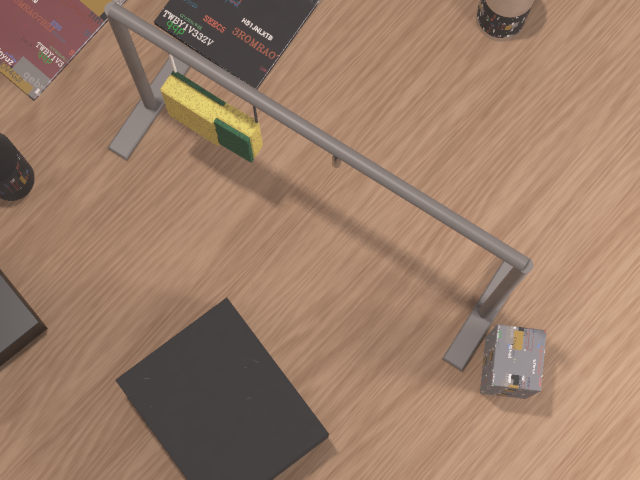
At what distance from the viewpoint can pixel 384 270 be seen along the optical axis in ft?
6.439

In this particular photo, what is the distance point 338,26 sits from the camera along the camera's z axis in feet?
6.632

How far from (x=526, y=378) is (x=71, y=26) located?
2.501ft

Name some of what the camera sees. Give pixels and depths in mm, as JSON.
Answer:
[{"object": "sponge", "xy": [192, 105], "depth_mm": 1706}]

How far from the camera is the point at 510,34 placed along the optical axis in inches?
78.46

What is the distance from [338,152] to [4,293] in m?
0.543

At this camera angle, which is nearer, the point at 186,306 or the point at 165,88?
the point at 165,88

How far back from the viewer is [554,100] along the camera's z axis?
2.004 m

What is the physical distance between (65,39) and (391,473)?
0.716m

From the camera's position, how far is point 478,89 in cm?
200.7

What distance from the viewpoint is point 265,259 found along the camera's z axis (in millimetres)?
1965

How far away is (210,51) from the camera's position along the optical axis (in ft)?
6.566

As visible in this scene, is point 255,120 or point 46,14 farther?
point 46,14

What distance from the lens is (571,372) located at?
1.940m

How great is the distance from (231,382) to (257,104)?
1.325 feet

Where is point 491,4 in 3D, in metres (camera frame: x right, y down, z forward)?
(0.218, -0.299, 1.907)

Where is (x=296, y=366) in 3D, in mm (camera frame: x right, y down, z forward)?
(-30, 163, 1940)
